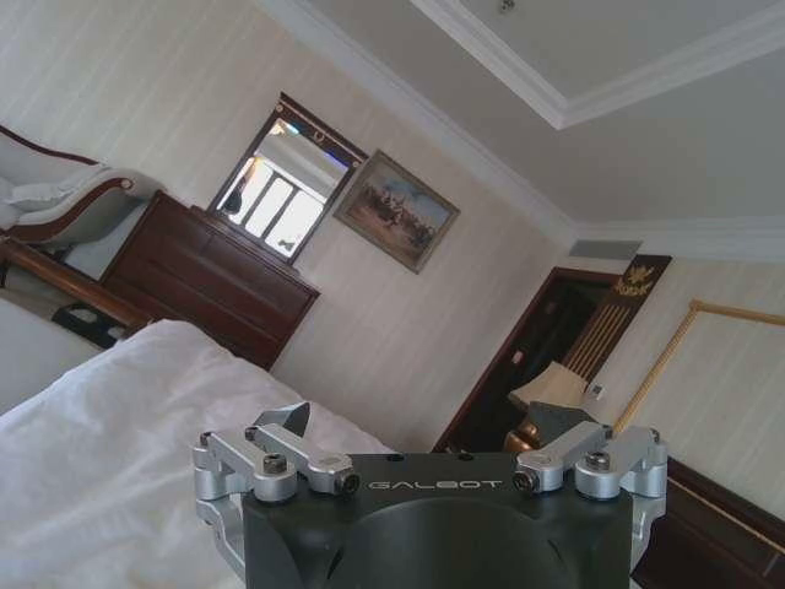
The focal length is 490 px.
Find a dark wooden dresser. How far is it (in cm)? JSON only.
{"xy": [184, 266], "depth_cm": 292.3}
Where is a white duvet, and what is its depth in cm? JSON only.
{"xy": [96, 484], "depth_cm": 66.1}
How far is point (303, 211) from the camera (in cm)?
345.8
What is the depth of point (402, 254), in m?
3.689
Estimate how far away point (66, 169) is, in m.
3.024
